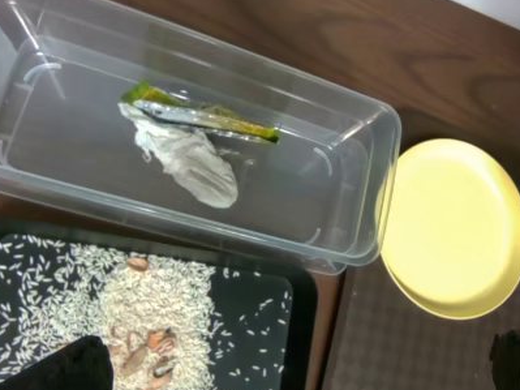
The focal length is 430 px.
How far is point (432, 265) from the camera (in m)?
0.439
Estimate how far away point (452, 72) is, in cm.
49.5
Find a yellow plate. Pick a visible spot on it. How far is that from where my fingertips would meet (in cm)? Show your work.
Where the fingertips would meet: pixel (293, 356), depth ≈ 9.5 cm
Yellow plate: pixel (455, 251), depth ≈ 45.0 cm
Forward = object depth - fingertip depth = 45.0 - 9.5 = 35.5 cm
Right of the fingertips ≈ 16.9 cm
Down from the fingertips ≈ 1.4 cm
Total distance = sqrt(forward^2 + right^2 + down^2) = sqrt(35.5^2 + 16.9^2 + 1.4^2) = 39.3 cm
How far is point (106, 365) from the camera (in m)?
0.097
